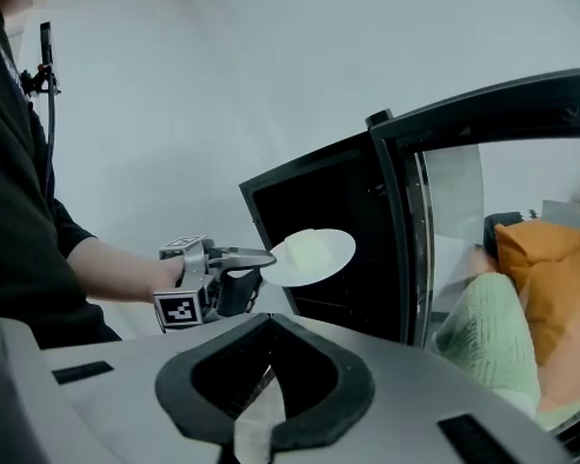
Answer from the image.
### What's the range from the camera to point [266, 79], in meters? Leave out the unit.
0.740

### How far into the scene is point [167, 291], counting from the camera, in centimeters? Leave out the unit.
19.0

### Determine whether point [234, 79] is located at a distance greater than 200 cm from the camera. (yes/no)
no

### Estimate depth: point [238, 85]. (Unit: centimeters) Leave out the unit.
80.8

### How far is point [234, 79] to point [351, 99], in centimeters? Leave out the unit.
66.6

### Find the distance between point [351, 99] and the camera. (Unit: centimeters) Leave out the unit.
62.3

